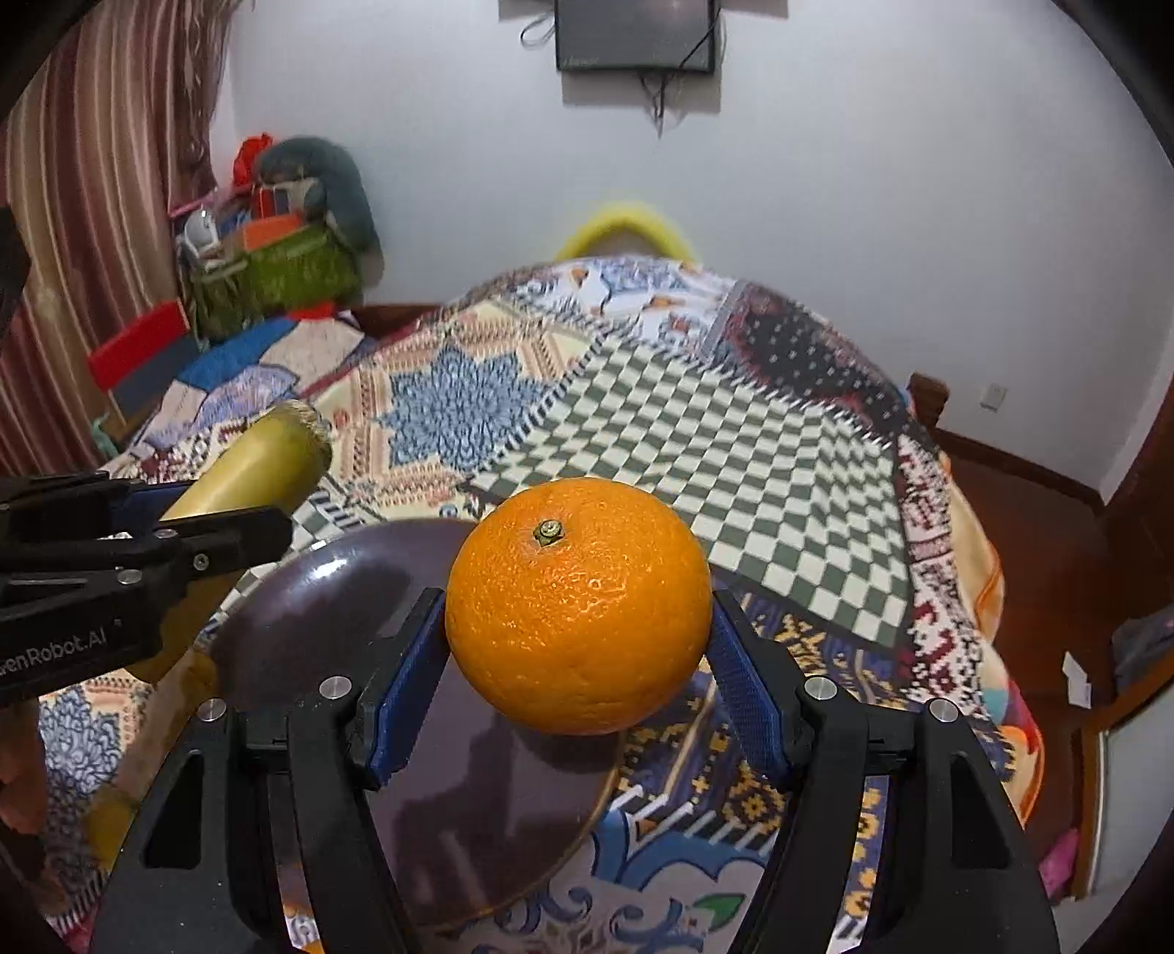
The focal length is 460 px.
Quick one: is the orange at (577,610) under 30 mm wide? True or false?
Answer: false
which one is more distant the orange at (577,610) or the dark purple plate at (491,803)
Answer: The dark purple plate, by depth.
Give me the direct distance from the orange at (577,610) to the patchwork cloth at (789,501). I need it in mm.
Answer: It's about 203 mm.
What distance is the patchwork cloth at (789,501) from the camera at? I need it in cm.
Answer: About 24.5 cm.
